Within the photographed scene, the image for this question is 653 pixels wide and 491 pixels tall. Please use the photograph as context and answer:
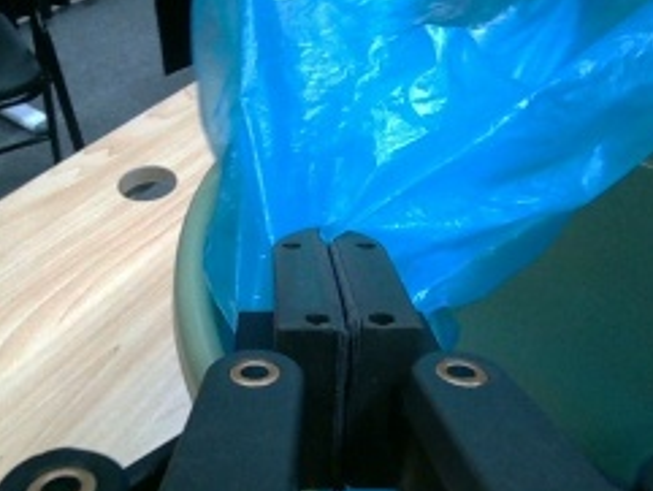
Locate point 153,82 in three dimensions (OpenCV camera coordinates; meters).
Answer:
(-0.561, -0.525, 1.857)

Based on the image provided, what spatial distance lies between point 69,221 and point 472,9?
377mm

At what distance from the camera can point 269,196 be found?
0.429ft

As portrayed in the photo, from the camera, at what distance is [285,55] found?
0.499 ft

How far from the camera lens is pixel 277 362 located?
0.07 meters

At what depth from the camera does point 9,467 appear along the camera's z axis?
0.973ft

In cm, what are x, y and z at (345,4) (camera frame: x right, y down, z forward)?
(0.5, -6.5, 16.2)

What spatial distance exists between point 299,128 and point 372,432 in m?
0.08

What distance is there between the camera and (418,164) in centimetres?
13.7

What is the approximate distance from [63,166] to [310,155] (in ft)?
1.41

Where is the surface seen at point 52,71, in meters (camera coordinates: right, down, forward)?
(-0.501, -0.318, 1.033)

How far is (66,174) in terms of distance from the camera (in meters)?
0.49

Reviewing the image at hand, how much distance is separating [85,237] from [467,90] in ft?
1.19

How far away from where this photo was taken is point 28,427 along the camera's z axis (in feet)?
1.03

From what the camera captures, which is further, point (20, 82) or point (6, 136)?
point (6, 136)

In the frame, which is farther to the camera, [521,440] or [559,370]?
[559,370]

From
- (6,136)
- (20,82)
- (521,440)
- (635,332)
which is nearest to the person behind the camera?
(521,440)

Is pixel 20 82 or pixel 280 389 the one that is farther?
pixel 20 82

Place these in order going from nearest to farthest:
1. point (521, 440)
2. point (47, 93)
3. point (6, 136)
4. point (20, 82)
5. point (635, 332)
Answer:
point (521, 440) → point (635, 332) → point (20, 82) → point (47, 93) → point (6, 136)

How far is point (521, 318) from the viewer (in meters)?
0.28

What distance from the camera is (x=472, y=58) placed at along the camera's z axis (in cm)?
15.2

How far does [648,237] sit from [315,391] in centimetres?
21.1

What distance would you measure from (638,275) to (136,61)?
78.63 inches
